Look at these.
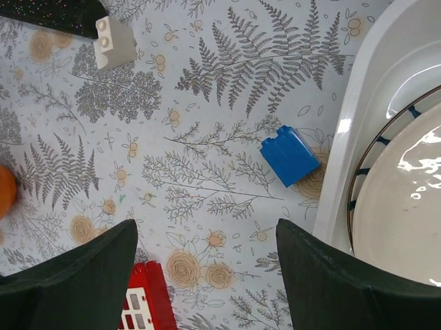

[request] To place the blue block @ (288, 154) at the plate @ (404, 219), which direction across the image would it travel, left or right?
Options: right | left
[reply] right
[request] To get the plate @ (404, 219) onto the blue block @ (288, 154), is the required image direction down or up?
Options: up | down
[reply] up
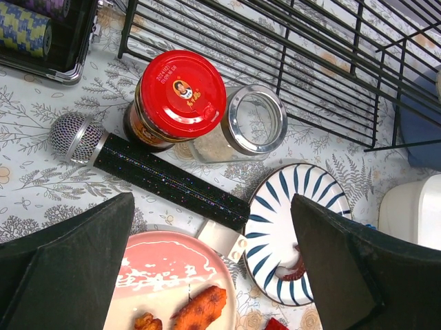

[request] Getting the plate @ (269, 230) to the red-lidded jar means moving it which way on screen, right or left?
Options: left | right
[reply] left
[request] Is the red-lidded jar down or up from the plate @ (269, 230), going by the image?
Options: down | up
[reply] up
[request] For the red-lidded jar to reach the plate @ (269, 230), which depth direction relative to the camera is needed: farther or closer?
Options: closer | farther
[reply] farther
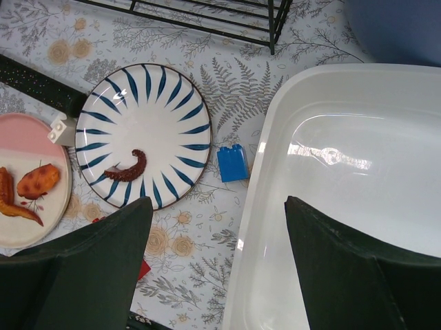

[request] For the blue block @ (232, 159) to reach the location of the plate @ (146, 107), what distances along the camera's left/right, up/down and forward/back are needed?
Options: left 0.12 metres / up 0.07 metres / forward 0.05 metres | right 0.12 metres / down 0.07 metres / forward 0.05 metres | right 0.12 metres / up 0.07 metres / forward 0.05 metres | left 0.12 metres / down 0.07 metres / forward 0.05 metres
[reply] left 0.12 metres / up 0.07 metres / forward 0.05 metres
